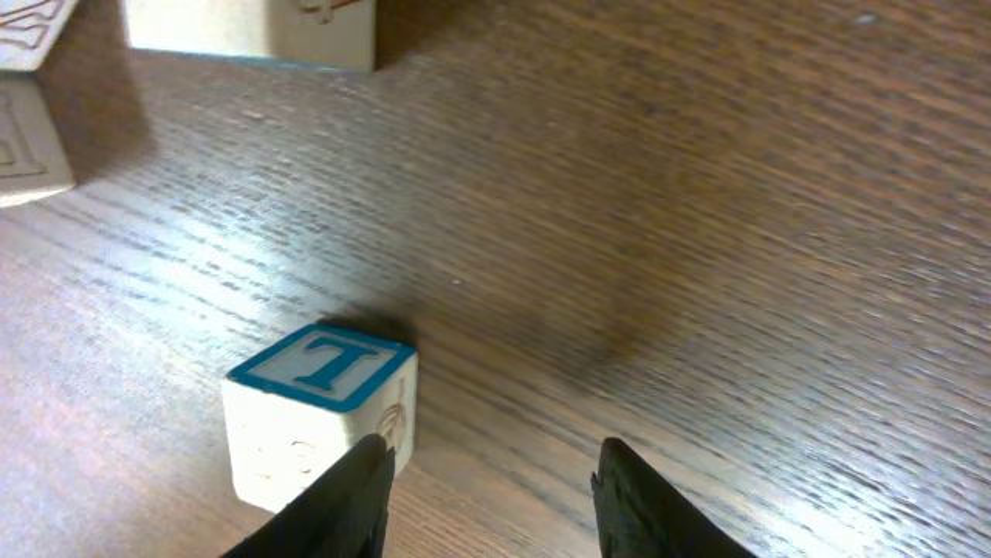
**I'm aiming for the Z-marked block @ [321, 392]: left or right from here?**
I'm going with left.

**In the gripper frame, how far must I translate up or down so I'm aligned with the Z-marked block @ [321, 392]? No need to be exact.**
You need 1cm up.

